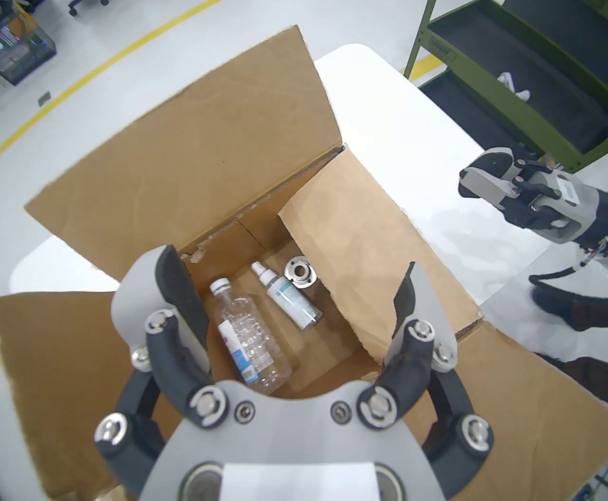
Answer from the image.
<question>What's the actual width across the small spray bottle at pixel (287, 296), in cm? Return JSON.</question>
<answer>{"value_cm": 4.0}</answer>
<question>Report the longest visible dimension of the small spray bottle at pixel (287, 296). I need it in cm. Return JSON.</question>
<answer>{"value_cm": 14.6}</answer>
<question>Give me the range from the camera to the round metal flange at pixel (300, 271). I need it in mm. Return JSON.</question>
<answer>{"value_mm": 395}</answer>
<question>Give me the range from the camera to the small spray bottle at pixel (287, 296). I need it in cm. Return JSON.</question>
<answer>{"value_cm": 35.6}</answer>
